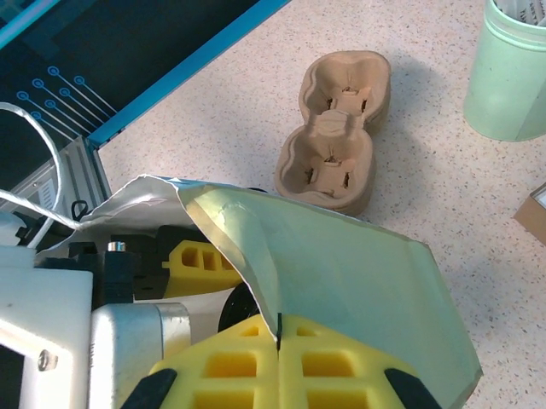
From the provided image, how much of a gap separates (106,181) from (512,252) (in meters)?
0.637

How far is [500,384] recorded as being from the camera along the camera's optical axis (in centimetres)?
30.7

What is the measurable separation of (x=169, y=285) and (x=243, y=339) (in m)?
0.094

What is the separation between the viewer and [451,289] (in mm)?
353

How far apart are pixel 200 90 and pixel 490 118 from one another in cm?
47.6

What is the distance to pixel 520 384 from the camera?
0.993ft

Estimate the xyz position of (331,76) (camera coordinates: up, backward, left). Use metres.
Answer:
(0.174, -0.439, -0.075)

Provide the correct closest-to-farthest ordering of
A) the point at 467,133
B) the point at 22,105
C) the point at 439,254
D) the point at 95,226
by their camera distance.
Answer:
the point at 95,226, the point at 439,254, the point at 467,133, the point at 22,105

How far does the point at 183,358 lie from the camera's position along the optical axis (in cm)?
6.7

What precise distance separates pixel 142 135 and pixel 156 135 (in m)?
0.038

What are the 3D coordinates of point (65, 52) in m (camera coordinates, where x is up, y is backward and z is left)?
(0.277, -0.588, 0.372)

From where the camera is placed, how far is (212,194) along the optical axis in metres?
0.101

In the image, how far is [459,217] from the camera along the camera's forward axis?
378 mm

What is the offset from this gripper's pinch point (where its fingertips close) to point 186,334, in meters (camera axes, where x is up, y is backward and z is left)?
(-0.002, -0.003, 0.027)

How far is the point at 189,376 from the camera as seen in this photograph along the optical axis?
0.061 meters

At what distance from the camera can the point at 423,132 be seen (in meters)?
0.435

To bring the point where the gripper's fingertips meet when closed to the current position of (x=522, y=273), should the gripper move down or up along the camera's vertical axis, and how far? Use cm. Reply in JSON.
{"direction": "down", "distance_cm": 3.3}

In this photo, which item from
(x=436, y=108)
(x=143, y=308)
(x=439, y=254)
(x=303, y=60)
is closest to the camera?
(x=143, y=308)

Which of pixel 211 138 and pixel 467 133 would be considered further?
pixel 211 138

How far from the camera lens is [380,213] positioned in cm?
41.3

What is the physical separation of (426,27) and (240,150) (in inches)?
13.41

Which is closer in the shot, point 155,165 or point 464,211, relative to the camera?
point 464,211

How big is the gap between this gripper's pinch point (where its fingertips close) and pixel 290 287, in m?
0.014

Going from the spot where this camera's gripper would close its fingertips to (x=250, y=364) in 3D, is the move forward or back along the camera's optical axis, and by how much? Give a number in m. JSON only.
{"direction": "back", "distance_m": 0.022}

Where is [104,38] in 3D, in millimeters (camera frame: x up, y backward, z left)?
(309, -603, 310)

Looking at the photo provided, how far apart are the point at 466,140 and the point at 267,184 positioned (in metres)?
0.265

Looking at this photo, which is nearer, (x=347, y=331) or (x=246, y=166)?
(x=347, y=331)
